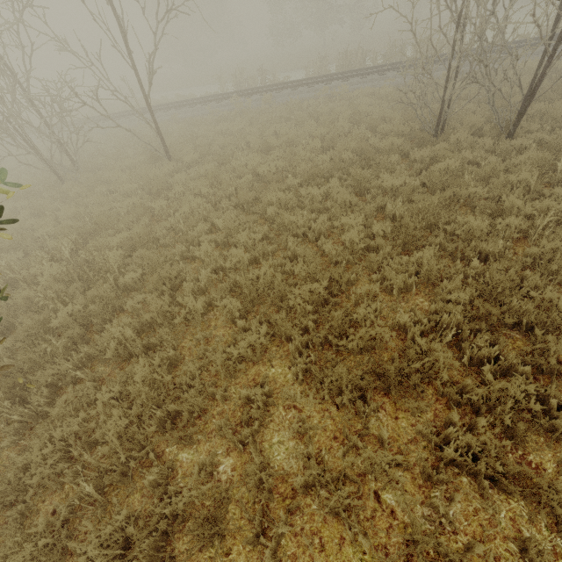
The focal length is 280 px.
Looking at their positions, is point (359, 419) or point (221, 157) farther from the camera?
point (221, 157)

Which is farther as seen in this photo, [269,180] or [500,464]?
[269,180]

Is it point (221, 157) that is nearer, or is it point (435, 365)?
point (435, 365)

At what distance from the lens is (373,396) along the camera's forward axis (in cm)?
377

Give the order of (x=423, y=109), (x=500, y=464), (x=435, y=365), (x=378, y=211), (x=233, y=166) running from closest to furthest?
(x=500, y=464) → (x=435, y=365) → (x=378, y=211) → (x=233, y=166) → (x=423, y=109)

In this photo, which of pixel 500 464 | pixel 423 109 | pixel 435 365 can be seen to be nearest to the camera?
pixel 500 464

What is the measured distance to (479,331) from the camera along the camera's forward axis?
4078mm

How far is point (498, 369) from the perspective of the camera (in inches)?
140

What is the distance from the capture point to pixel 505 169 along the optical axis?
7141 mm

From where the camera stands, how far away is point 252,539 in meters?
2.76

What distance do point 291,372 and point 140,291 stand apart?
12.8 ft

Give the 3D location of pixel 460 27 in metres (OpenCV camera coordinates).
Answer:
(4.79, -6.75, 7.49)

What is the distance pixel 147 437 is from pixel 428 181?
26.3 feet

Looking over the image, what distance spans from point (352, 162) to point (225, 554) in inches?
372

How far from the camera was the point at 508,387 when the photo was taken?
3033mm

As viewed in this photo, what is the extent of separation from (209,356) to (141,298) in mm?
2206

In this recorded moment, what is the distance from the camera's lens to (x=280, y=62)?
3105 centimetres

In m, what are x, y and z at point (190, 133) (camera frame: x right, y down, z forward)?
(-4.26, -6.89, 13.17)

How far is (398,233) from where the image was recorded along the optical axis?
5.48m

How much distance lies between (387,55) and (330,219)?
20611 mm

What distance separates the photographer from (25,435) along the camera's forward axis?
400 centimetres

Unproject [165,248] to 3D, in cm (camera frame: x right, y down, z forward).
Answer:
(-300, -83, 731)
